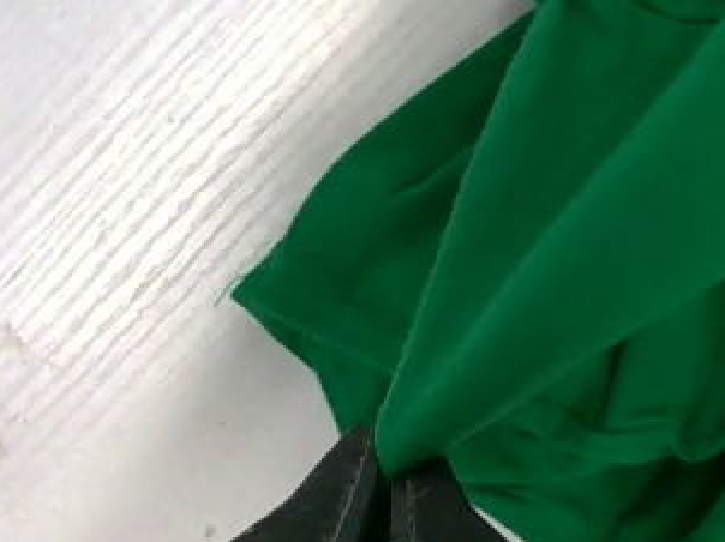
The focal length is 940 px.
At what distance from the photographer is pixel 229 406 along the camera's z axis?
25.4 cm

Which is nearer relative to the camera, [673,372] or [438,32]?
[673,372]

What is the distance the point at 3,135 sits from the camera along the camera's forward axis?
0.24 meters

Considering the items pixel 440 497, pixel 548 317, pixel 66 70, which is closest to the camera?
pixel 440 497

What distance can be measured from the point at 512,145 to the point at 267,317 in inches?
3.36

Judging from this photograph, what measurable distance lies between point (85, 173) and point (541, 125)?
0.387 ft

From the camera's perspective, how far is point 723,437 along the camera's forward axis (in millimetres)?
218

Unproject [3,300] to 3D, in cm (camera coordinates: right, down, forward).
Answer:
(-9.2, 0.8, 24.7)

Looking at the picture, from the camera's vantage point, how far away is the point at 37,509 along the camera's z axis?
255mm

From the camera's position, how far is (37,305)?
24.8cm

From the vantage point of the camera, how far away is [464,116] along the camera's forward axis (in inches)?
9.34

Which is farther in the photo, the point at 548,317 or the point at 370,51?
the point at 370,51

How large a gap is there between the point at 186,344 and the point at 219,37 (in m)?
0.08

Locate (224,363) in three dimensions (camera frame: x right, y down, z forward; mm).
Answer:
(-36, 25, 252)

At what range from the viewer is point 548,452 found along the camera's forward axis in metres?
0.23

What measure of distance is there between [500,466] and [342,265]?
2.51 inches

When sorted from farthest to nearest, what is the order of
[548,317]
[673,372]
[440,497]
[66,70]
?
[66,70], [673,372], [548,317], [440,497]

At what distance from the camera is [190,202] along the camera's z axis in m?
0.25

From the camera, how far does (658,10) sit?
0.21m

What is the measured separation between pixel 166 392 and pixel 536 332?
0.14m

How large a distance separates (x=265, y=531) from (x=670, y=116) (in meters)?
0.10

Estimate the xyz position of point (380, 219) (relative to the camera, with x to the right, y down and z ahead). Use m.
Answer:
(0.005, -0.012, 0.235)

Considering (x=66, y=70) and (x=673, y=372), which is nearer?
(x=673, y=372)
